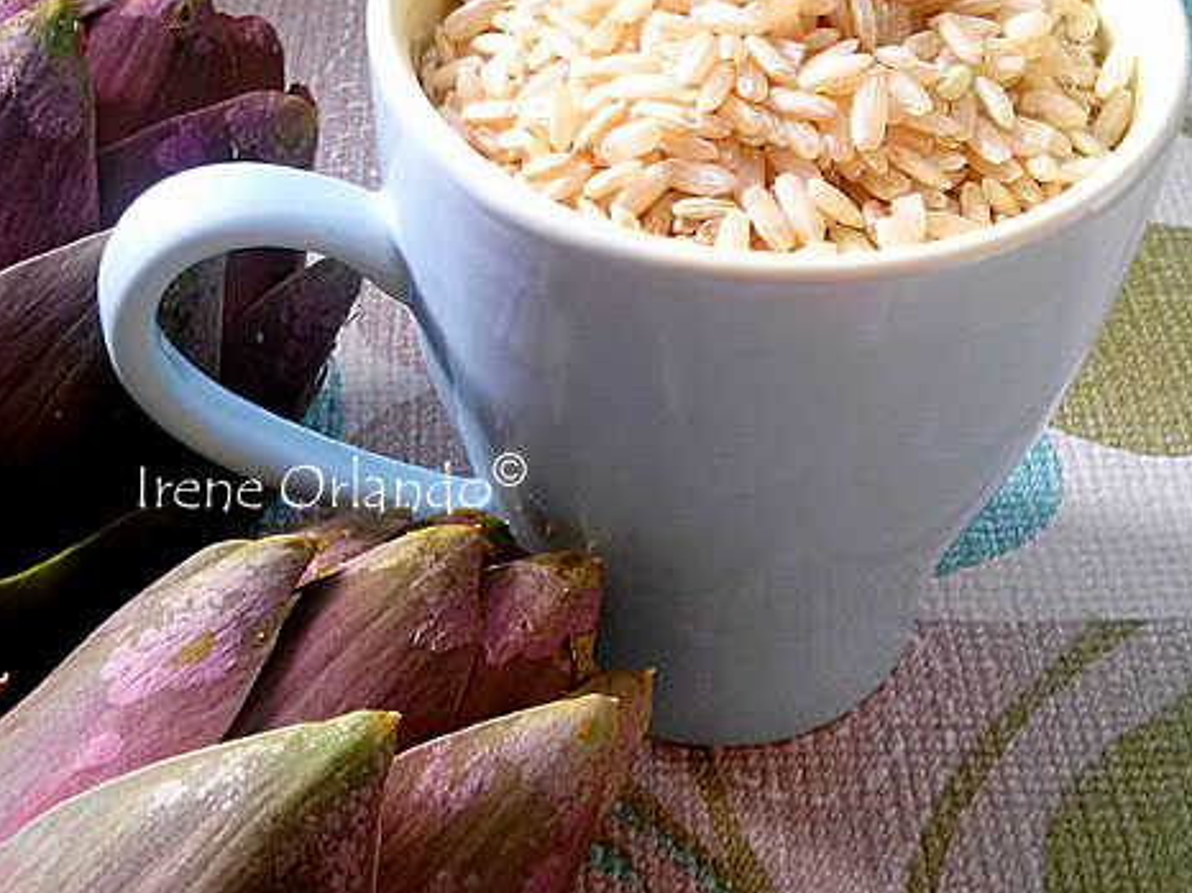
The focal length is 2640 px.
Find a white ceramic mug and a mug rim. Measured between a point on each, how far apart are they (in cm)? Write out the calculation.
White ceramic mug: at (691, 349), depth ≈ 25.6 cm
Mug rim: at (750, 259), depth ≈ 24.9 cm
Offset in the image plane ≈ 1.0 cm
Depth offset = 25.6 - 24.9 = 0.7 cm
Straight-line distance = sqrt(offset in the image plane^2 + depth offset^2) = sqrt(1.0^2 + 0.7^2) = 1.2 cm
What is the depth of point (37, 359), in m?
0.286
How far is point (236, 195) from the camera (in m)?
0.274
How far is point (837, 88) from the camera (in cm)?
26.9
